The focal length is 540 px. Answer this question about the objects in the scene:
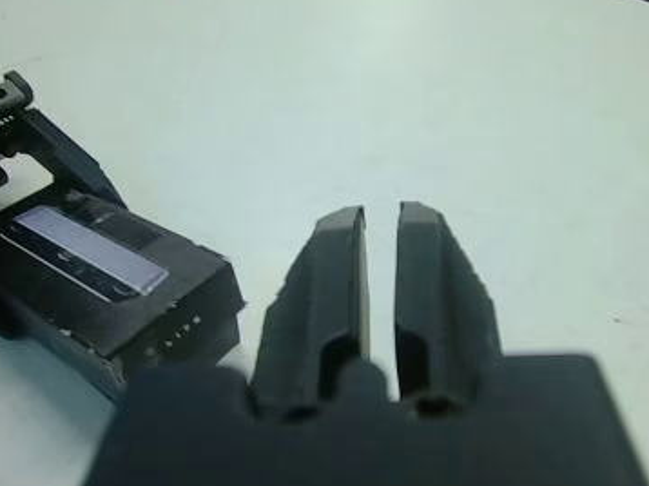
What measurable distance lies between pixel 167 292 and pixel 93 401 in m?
0.056

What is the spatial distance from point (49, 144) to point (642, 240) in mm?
295

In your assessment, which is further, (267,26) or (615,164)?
(267,26)

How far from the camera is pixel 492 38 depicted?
44.2cm

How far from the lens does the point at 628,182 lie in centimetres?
31.1

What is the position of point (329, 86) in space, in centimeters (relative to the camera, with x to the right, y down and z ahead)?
(0.3, -10.9, 37.5)

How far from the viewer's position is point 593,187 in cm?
30.5

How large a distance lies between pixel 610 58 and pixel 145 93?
0.363 m

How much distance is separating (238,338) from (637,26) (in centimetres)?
48.2

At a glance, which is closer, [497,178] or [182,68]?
[497,178]

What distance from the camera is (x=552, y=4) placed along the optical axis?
0.504 meters

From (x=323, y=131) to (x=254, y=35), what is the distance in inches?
5.45

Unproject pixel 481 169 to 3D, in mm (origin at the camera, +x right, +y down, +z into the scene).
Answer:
(94, -44, 314)

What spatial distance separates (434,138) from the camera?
33.6cm

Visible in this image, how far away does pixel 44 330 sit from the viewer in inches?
8.00

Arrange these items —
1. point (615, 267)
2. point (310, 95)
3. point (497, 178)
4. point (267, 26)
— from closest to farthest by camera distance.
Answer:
1. point (615, 267)
2. point (497, 178)
3. point (310, 95)
4. point (267, 26)

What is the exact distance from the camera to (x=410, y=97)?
37.0 cm

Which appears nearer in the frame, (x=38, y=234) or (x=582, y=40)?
(x=38, y=234)

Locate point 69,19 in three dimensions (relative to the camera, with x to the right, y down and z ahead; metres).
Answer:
(-0.193, -0.171, 0.429)

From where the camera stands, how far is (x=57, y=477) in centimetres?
19.0

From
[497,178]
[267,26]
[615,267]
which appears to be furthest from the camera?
[267,26]

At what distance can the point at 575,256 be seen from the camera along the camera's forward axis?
264mm

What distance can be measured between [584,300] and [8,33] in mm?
422
